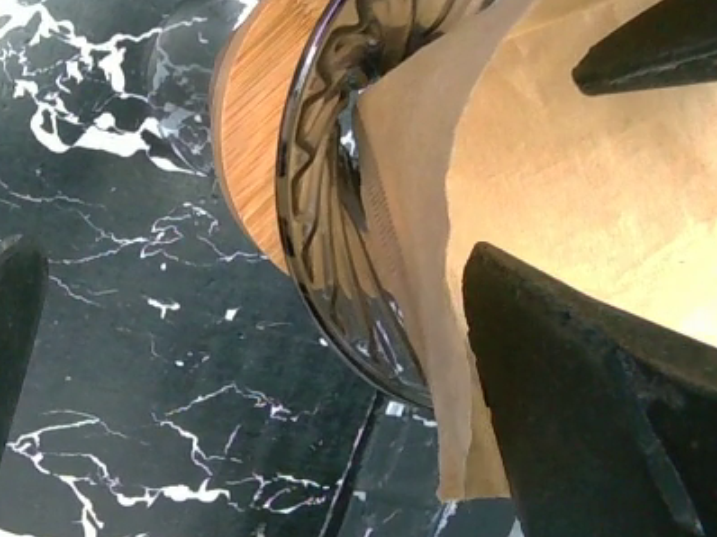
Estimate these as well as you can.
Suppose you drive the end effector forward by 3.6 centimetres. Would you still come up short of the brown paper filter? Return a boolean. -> False
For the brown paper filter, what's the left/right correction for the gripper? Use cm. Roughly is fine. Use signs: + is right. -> 9
